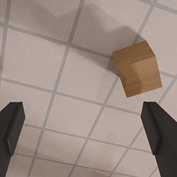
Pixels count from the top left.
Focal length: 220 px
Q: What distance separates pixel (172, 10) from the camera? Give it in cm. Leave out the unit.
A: 14.0
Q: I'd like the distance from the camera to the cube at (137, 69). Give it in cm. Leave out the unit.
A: 13.6
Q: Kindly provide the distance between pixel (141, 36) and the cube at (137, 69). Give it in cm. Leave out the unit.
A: 2.8
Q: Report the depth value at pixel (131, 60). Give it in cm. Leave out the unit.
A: 13.8
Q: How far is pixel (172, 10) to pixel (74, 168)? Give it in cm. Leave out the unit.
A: 18.1
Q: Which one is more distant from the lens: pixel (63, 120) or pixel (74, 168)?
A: pixel (74, 168)
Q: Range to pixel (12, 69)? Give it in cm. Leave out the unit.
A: 16.3
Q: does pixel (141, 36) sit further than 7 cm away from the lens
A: Yes
